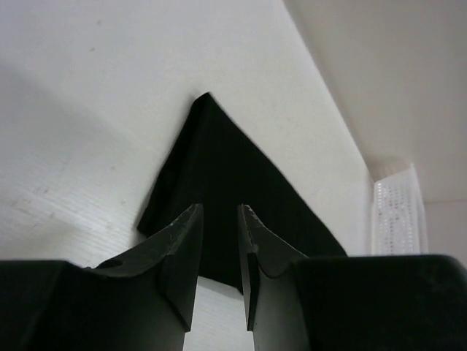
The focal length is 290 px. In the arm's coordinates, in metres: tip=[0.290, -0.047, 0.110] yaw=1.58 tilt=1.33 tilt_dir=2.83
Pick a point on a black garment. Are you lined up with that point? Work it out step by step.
Black garment: at (214, 168)
Where the gripper would land if lowered vertically: (121, 226)
Offset right in the picture ~ 0.089 m
Offset up in the picture ~ 0.064 m
Picture right, in the arm's axes = (cos(yaw), sin(yaw)) = (cos(1.58), sin(1.58)) = (-0.009, 1.000)
Picture up, in the arm's axes = (-sin(yaw), cos(yaw)) = (-1.000, -0.009)
Move = offset right * picture right + offset up * picture up = 0.089 * (-0.009, 1.000) + 0.064 * (-1.000, -0.009) = (-0.065, 0.088) m
Goal = tip + move = (0.290, -0.047) + (-0.065, 0.088) = (0.225, 0.041) m
Length of the move = sqrt((-0.065)**2 + 0.088**2) = 0.109 m
Lined up (within 0.02 m)? 0.109 >= 0.02, so no
